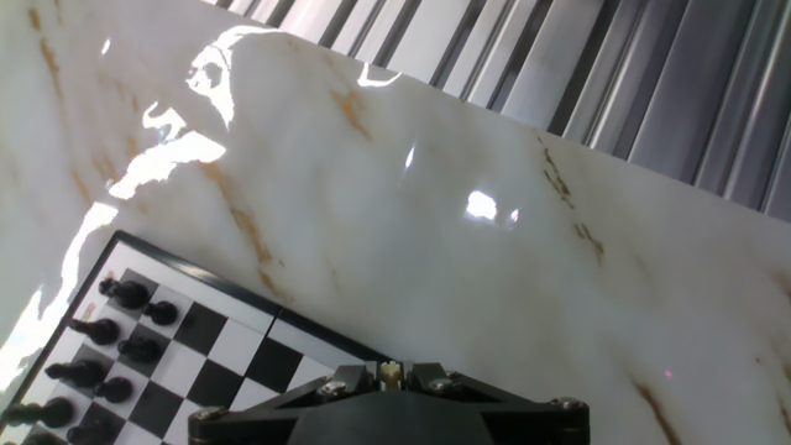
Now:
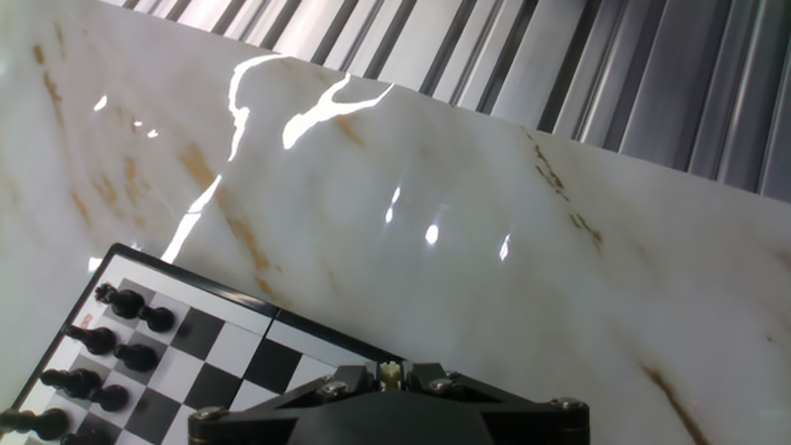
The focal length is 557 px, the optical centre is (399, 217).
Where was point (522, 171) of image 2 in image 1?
[529, 175]
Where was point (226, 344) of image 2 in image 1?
[229, 341]
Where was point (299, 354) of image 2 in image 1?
[300, 354]
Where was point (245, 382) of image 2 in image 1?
[246, 380]
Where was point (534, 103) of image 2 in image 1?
[546, 102]
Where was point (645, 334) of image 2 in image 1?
[639, 348]
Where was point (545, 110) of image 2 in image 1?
[557, 110]
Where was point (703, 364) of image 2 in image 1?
[692, 380]
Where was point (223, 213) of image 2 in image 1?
[225, 202]
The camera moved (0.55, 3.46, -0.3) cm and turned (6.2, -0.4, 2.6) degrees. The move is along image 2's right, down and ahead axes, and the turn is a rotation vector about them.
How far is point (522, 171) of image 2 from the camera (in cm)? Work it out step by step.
Same point in image 1: (529, 175)
Lens distortion: small
Without the rotation = (529, 175) rotated by (-6.2, 0.4, -2.6) degrees = (532, 229)
Parallax in y = 229 - 171 = 58 px
Pixels from centre = 229 - 217 = 12 px
Depth = (focal length * move down - pixels from centre * move ahead) / parallax = (557 * 3.46 - 12 * (-0.3)) / 58 = (1927.22 - (-3.6)) / 58 = 1930.82 / 58 = 33.3 cm
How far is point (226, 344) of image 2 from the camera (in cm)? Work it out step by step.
Same point in image 1: (229, 341)
Lens distortion: small
Without the rotation = (229, 341) rotated by (-6.2, 0.4, -2.6) degrees = (235, 414)
Parallax in y = 414 - 344 = 70 px
Pixels from centre = 414 - 217 = 197 px
Depth = (focal length * move down - pixels from centre * move ahead) / parallax = (557 * 3.46 - 197 * (-0.3)) / 70 = (1927.22 - (-59.1)) / 70 = 1986.32 / 70 = 28.4 cm
